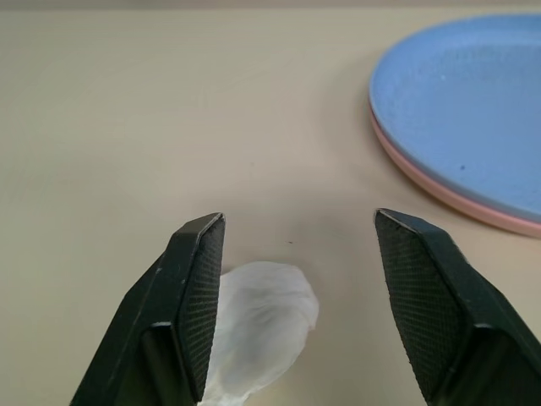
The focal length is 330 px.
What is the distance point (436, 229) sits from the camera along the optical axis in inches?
3.02

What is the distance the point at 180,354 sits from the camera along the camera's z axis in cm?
6.2

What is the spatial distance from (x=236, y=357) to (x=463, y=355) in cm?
9.9

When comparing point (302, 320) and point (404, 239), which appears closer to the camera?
point (404, 239)

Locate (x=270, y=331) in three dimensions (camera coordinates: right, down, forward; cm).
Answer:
(0.2, 5.5, 14.1)

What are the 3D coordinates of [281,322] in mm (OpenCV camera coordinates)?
(7, 51, 143)

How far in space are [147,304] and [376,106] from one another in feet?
0.677

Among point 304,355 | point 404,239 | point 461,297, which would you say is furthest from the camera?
point 304,355

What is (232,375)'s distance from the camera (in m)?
0.135

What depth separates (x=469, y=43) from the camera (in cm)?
25.8

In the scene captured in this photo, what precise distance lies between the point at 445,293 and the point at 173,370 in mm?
54

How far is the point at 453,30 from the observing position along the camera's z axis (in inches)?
10.06

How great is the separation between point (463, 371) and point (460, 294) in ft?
0.047

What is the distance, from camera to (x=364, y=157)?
0.219 meters

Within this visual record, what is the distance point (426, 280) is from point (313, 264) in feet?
0.313

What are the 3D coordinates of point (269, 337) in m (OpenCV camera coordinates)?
(0.002, 0.057, 0.140)

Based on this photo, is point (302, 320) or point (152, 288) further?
point (302, 320)

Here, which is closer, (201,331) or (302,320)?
(201,331)

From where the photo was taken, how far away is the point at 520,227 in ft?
0.532

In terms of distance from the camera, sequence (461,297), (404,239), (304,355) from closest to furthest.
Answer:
(461,297)
(404,239)
(304,355)

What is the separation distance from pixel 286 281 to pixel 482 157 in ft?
0.485

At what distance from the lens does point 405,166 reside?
19.1cm

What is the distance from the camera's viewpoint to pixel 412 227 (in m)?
0.079
